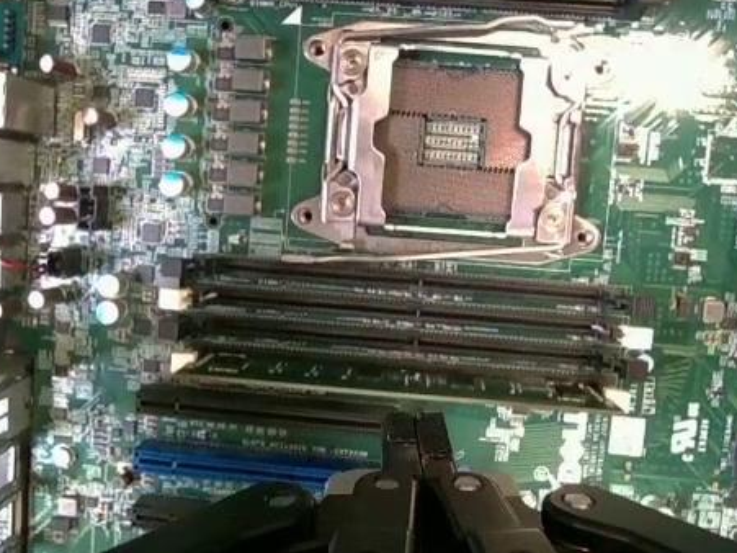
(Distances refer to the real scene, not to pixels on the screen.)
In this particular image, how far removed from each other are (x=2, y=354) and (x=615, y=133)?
22.4 centimetres

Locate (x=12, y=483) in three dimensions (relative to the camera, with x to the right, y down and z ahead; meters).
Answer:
(-0.125, 0.073, 0.227)

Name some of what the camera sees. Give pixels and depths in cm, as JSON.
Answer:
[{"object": "CPU socket", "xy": [450, 141], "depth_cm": 21.1}, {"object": "ram", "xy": [401, 386], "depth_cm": 21.3}]

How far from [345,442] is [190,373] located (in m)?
0.062

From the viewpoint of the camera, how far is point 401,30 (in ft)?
0.674

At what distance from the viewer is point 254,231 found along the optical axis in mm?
220

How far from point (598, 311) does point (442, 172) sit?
6.9 cm

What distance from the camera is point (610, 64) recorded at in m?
0.205

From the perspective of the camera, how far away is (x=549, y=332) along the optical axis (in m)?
0.214

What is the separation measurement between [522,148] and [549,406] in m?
0.082

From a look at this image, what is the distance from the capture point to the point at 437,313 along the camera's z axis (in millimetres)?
216

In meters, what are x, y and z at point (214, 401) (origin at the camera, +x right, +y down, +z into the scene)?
(-0.052, 0.042, 0.218)

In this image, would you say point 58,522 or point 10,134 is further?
point 58,522

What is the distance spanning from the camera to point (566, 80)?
0.667 feet

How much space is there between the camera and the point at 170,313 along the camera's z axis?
217 millimetres

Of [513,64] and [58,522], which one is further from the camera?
[58,522]

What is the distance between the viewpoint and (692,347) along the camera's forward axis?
0.707 ft
